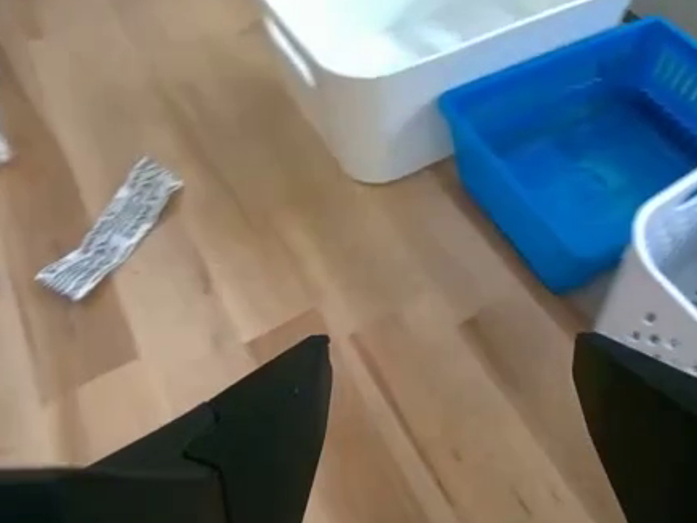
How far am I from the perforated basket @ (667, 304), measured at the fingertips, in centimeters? 9.4 centimeters.
